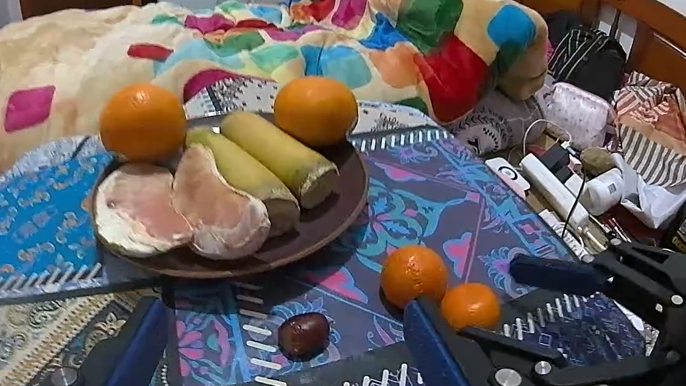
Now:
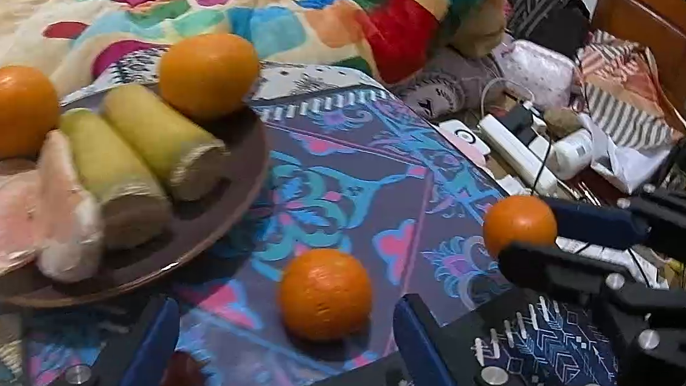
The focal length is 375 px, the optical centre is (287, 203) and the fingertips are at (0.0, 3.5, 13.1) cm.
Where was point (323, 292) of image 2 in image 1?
[417, 271]
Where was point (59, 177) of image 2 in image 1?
[211, 180]
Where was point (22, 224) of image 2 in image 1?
[171, 214]
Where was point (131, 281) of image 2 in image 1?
[277, 260]
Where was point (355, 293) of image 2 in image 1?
[438, 276]
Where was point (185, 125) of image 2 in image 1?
[305, 149]
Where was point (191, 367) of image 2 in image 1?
[324, 325]
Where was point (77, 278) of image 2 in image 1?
[241, 254]
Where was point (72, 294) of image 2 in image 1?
[227, 269]
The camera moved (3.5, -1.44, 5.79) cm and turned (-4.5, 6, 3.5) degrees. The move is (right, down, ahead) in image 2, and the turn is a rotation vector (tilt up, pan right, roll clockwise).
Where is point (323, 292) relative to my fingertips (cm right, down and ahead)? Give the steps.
Match in image 1: (417, 271)
Lens distortion: small
Corrected for the turn = (417, 271) rotated by (4.5, -6, -3.5) degrees = (376, 233)
Parallax in y = 233 − 292 = -59 px
Pixels from centre = 233 − 203 = 30 px
Depth = (focal length × move down − pixels from centre × move ahead) / parallax = (375 × (-1.44) − 30 × 5.79) / (-59) = (-540 − 173.7) / (-59) = -713.7 / (-59) = 12.1 cm
Right of the camera = (x − centre x) × depth / focal length = (323 − 287) × 12.1 / 375 = 1.2 cm
Down from the camera = (y − centre y) × depth / focal length = (292 − 203) × 12.1 / 375 = 2.9 cm
From the fingertips = (right, down, depth) − fingertips = (1.2, 2.9, 12.1) − (0.0, 3.5, 13.1) = (1.2, -0.6, -1.0) cm
Would the fingertips close on that exact spot? yes
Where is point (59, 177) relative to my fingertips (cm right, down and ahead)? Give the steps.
Match in image 1: (211, 180)
Lens distortion: too large to triangulate
Estimated depth ≈ 14.6 cm
Right of the camera ≈ -10.2 cm
Down from the camera ≈ -1.2 cm
From the fingertips = (right, down, depth) − fingertips = (-10.2, -1.2, 14.6) − (0.0, 3.5, 13.1) = (-10.2, -4.7, 1.5) cm
Would the fingertips close on that exact spot? no
